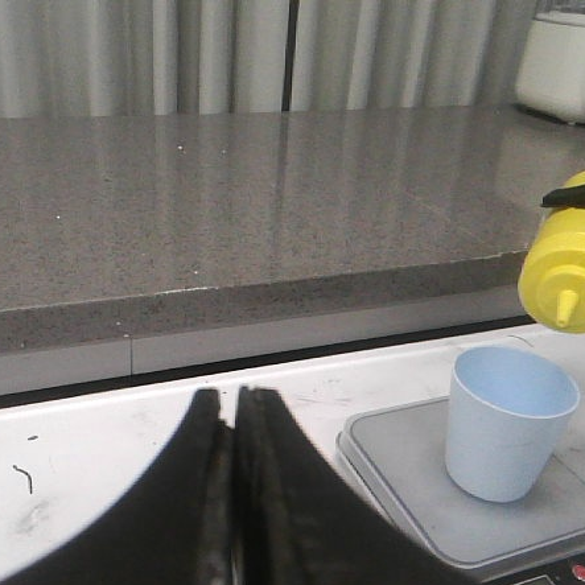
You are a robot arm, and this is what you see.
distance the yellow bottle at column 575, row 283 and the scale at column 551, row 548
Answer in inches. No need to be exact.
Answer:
7in
